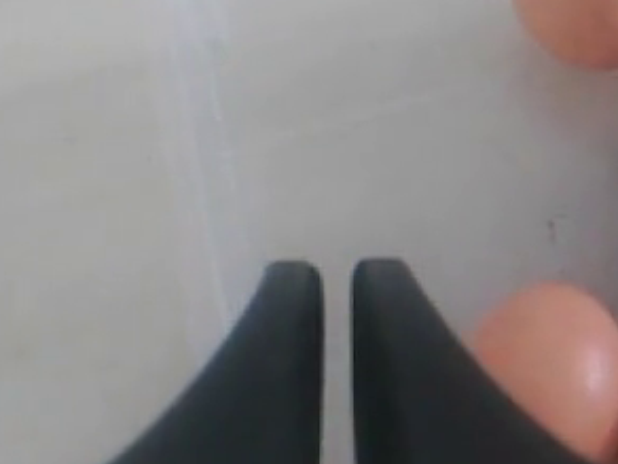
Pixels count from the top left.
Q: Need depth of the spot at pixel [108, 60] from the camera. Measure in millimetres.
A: Somewhere near 386 mm.
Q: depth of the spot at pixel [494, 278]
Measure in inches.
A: 12.2 in.
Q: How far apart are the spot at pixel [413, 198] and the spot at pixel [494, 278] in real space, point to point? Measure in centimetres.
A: I get 3.8 cm.
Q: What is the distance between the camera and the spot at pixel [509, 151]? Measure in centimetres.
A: I'd estimate 33.0 cm.
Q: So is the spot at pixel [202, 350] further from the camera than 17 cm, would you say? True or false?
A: true
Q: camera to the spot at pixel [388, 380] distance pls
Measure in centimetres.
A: It's roughly 9.0 cm from the lens.
